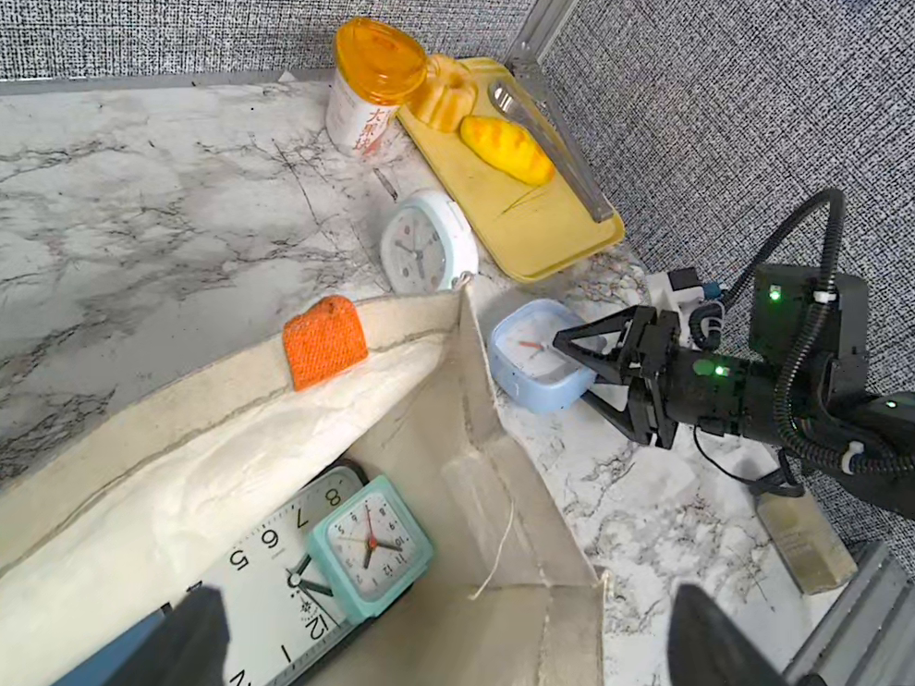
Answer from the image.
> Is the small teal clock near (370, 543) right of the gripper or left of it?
left
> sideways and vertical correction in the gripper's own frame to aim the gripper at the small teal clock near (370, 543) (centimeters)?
left by 4.1; down by 23.1
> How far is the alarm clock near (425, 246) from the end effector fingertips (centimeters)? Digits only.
44.5
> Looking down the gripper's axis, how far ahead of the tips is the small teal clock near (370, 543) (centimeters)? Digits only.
20.9
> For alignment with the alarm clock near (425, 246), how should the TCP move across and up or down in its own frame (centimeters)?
left by 0.9; down by 14.2
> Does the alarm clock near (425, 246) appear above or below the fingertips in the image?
above
